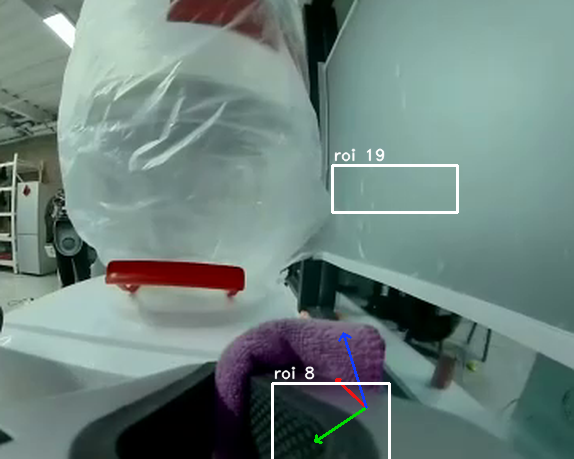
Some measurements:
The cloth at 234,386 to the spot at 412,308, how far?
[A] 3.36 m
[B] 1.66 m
B
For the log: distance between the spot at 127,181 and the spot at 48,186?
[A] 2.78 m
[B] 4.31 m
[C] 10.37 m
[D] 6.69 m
B
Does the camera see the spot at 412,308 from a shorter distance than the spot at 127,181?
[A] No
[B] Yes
A
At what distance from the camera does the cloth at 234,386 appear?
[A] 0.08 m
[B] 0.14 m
A
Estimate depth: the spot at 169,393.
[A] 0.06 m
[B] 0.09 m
A
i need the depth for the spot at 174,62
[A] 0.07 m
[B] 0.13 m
B
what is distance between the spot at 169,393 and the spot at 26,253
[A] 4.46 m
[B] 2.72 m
A
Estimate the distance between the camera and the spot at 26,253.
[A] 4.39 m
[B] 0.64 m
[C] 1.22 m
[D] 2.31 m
D
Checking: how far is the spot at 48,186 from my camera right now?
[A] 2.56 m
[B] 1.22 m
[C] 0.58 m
A
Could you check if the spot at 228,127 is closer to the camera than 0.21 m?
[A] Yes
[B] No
A
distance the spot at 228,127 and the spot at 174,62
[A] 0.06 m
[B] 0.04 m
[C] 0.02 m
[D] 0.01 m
A
